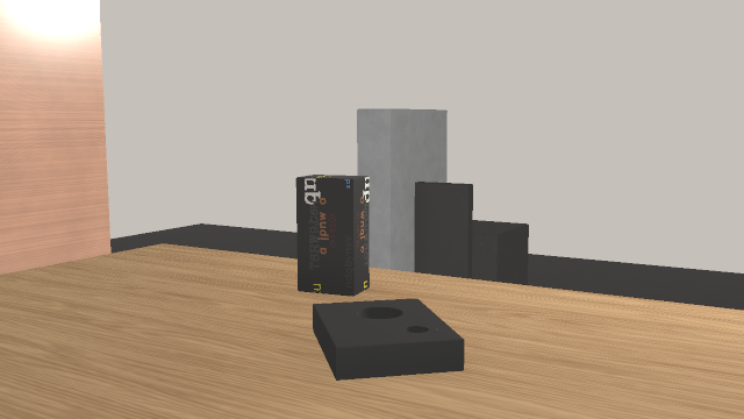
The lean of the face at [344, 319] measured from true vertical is 90°.
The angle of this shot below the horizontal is 7°.
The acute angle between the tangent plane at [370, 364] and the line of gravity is 0°.
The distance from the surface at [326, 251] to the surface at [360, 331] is 17 cm.
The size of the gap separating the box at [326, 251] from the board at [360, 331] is 9 cm.
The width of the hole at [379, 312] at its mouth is 3 cm.
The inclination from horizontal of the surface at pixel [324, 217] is 90°.
